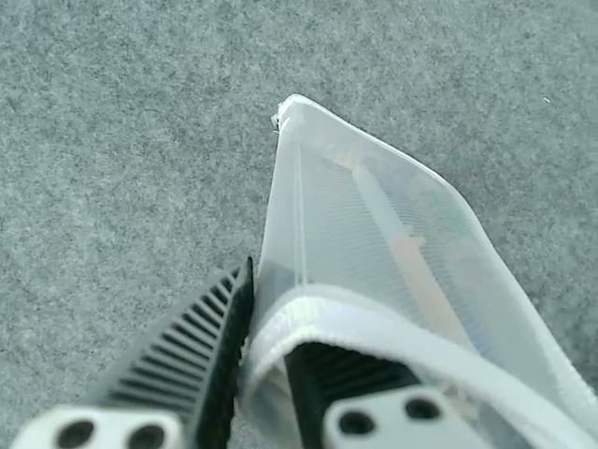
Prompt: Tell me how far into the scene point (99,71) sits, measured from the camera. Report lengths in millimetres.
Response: 271 millimetres

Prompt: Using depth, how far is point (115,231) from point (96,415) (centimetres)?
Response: 21.3 centimetres

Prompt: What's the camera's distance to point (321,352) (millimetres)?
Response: 95 millimetres

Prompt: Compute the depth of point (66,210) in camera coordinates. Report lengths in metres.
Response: 0.264 metres

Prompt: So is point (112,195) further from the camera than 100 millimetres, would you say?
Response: Yes

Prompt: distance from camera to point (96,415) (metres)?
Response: 0.072 metres

